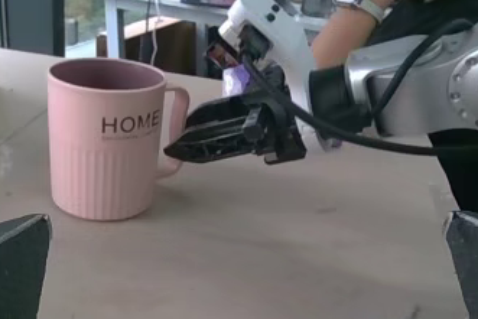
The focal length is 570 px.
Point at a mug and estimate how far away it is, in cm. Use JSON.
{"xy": [106, 103], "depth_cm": 35.1}
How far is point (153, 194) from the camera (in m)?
0.446
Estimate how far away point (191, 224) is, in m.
0.412
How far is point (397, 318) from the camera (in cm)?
33.9
